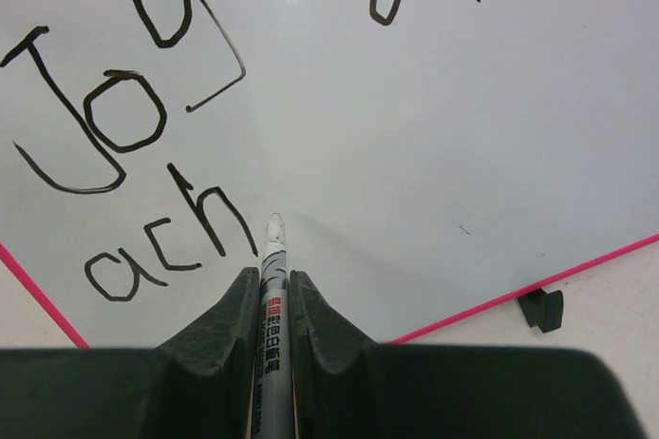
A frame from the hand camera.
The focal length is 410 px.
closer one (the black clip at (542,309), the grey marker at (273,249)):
grey marker
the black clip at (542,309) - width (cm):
2.8
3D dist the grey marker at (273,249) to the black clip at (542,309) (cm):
21.2
